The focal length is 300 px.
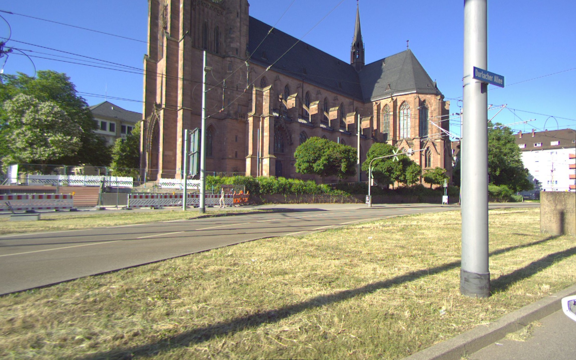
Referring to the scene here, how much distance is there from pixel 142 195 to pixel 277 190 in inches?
575

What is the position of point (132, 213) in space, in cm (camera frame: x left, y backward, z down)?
(891, -1663, 171)

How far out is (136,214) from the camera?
16.2 meters

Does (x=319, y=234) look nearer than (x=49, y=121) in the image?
Yes

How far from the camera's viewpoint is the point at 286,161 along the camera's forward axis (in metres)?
45.4

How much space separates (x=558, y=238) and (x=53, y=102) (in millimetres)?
53644

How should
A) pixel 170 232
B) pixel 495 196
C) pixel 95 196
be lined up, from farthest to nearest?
pixel 495 196
pixel 95 196
pixel 170 232

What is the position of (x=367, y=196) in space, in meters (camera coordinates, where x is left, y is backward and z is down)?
(-8.72, -33.36, 1.53)

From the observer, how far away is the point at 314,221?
1466 cm

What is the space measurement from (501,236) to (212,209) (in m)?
15.9

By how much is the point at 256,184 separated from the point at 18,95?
34.2m

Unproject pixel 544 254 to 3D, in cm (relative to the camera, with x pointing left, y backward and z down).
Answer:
(-581, -674, 159)

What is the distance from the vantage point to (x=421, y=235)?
10.6 m

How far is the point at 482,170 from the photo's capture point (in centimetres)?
398

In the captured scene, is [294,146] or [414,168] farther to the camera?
[294,146]

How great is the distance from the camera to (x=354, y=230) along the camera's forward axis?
1190 centimetres

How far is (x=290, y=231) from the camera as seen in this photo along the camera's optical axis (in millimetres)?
10985

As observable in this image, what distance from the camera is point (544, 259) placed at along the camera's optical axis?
242 inches

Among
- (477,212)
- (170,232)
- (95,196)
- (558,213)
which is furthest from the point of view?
(95,196)

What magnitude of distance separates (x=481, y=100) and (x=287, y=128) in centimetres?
4224

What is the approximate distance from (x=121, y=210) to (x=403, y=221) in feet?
54.3

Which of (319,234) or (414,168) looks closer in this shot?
(319,234)

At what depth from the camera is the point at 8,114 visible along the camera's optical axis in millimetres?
41130
